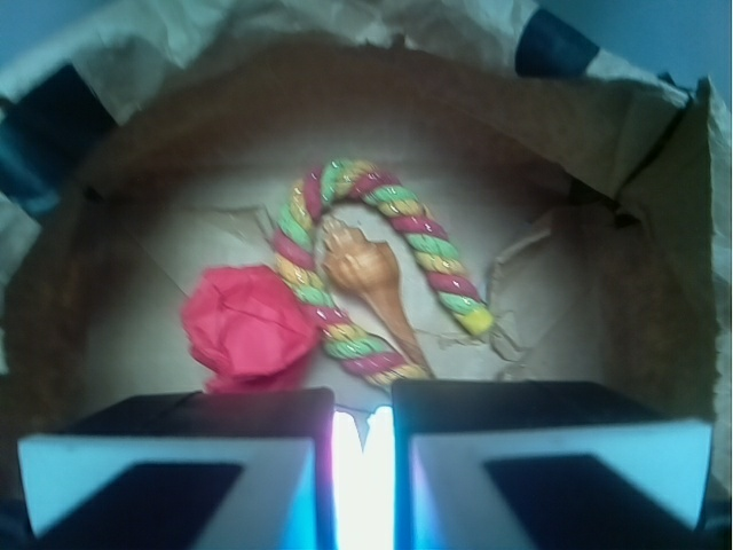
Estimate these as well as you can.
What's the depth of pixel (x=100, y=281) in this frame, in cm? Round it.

18

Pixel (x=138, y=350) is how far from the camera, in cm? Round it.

17

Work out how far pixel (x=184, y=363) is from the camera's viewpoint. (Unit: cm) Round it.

17

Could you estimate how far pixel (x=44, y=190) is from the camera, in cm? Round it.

9

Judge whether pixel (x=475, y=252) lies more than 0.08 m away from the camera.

Yes

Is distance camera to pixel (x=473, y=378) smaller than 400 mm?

Yes

